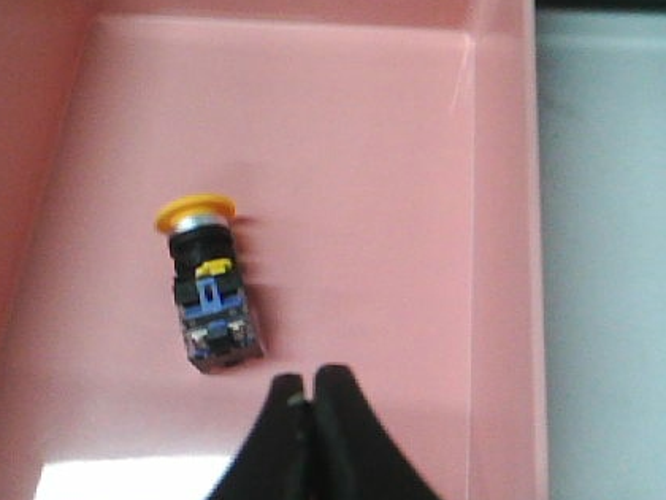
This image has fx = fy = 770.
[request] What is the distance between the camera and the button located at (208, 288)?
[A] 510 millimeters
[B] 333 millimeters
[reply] B
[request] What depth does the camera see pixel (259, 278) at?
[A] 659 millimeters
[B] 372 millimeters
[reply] B
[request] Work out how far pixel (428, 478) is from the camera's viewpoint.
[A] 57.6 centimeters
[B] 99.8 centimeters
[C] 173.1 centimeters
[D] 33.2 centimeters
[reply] D
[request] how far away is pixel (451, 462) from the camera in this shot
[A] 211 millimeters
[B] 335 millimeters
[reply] B
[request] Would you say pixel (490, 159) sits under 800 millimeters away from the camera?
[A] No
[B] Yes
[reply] B
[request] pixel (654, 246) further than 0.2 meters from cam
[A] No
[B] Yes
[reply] B
